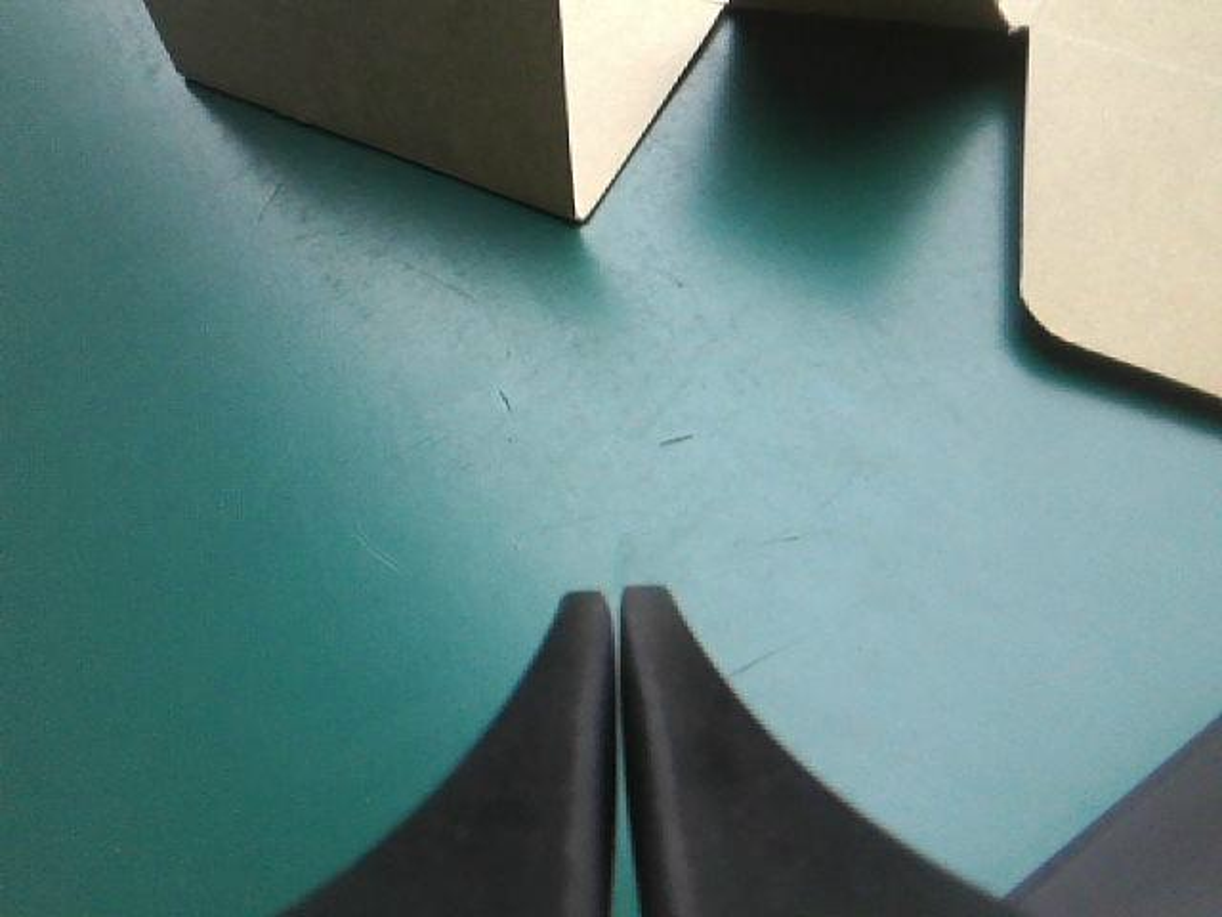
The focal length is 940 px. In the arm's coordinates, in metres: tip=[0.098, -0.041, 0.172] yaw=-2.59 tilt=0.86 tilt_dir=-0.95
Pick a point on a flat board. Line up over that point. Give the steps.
Flat board: at (1127, 191)
Spot straight below the gripper: (656, 777)
Gap right in the image ≈ 0.144 m
Gap up in the image ≈ 0.151 m
Image right, in the arm's axes = (cos(yaw), sin(yaw)) = (cos(-2.59), sin(-2.59)) = (-0.852, -0.524)
Image up, in the arm's axes = (-sin(yaw), cos(yaw)) = (0.524, -0.852)
Move = gap right · image right + gap up · image up = 0.144 · (-0.852, -0.524) + 0.151 · (0.524, -0.852) = (-0.044, -0.204) m
New position = tip + move = (0.098, -0.041) + (-0.044, -0.204) = (0.054, -0.245) m
Distance to move = √((-0.044)² + (-0.204)²) = 0.209 m
Lined up before moving (within 0.02 m)? 0.209 ≥ 0.02, so no
